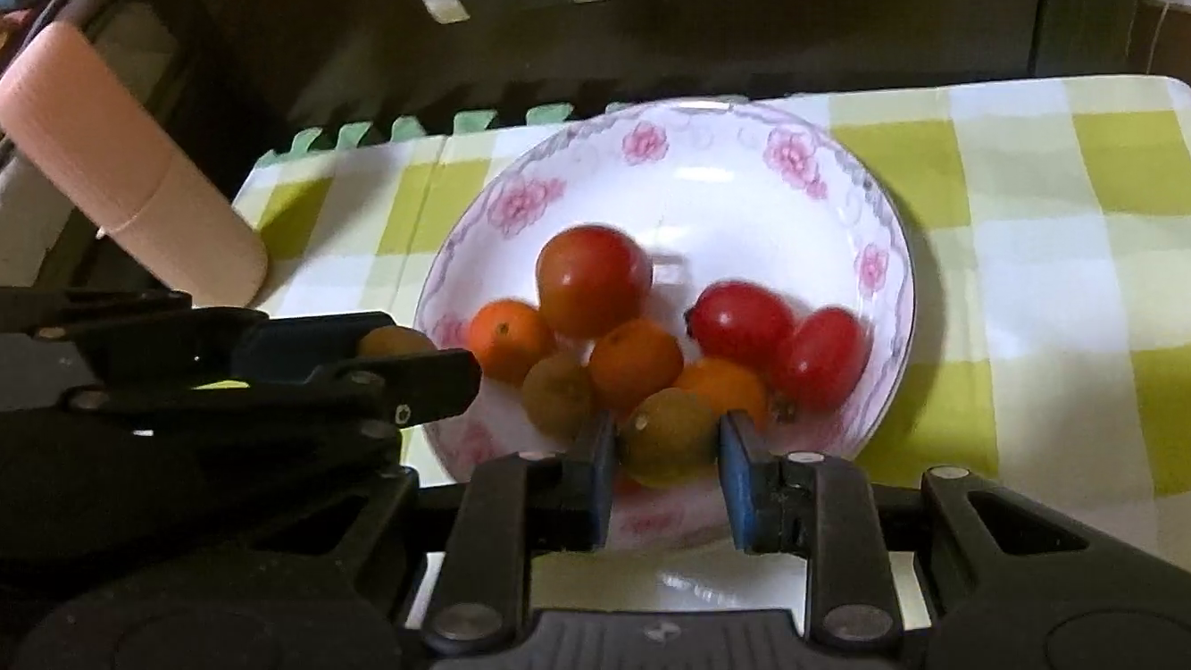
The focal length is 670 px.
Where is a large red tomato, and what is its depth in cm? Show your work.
Location: (591, 280)
Opposite edges: (538, 307), (643, 250)
Apparent size = √((643 - 538)² + (307 - 250)²) = 119 px
True size ≈ 4.2 cm
Depth = focal length × true size / apparent size = 670 × 4.2 / 119 = 23.6 cm
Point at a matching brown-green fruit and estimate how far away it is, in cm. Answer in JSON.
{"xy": [670, 437], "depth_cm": 13.7}
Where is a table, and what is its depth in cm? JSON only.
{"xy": [1102, 276], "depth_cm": 21.2}
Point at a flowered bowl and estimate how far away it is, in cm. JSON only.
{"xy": [888, 222], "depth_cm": 21.6}
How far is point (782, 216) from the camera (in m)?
0.255
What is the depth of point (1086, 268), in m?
0.215
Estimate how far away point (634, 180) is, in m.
0.282
